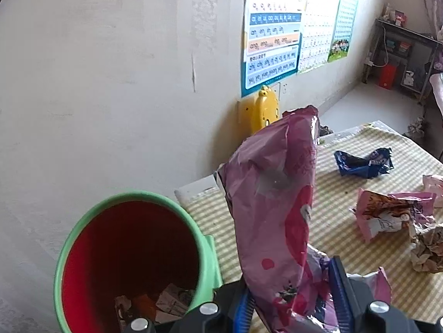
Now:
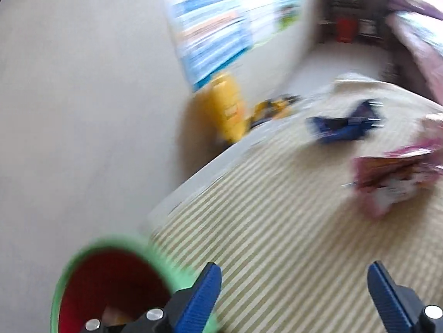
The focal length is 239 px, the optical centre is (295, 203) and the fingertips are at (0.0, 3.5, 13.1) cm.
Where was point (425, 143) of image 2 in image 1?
[420, 193]
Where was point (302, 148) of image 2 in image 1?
[321, 174]
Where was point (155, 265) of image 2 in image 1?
[185, 226]
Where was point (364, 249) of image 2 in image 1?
[349, 259]
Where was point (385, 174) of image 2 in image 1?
[382, 208]
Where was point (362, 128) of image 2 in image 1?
[377, 171]
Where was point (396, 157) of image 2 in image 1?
[393, 198]
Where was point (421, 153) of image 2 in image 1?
[415, 200]
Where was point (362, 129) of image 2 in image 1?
[377, 172]
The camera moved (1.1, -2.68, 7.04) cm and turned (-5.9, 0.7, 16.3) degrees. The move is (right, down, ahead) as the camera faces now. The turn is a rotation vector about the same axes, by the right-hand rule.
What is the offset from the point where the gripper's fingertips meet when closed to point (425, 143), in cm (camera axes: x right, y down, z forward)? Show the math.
In image 1: (420, 193)
Lens distortion: too large to triangulate
Depth: about 27.9 cm
Right of the camera: about 17.5 cm
Down from the camera: about -8.1 cm
Offset = (right, down, depth) - fingertips = (17.5, -8.1, 27.9) - (0.0, 3.5, 13.1) = (17.5, -11.6, 14.8) cm
Would closing now pinch that exact spot? no
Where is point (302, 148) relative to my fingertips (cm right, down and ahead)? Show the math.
In image 1: (321, 174)
Lens distortion: small
Corrected for the turn = (321, 174) rotated by (5.9, -0.7, -16.3) degrees = (306, 143)
Disparity in y = 143 - 148 = -5 px, too small to triangulate
Depth: about 33.3 cm
Right of the camera = (x - centre x) * depth / focal length = (302 - 295) * 33.3 / 239 = 1.0 cm
Down from the camera = (y - centre y) * depth / focal length = (148 - 203) * 33.3 / 239 = -7.7 cm
Offset = (right, down, depth) - fingertips = (1.0, -7.7, 33.3) - (0.0, 3.5, 13.1) = (1.0, -11.2, 20.2) cm
Would closing now pinch that exact spot? no
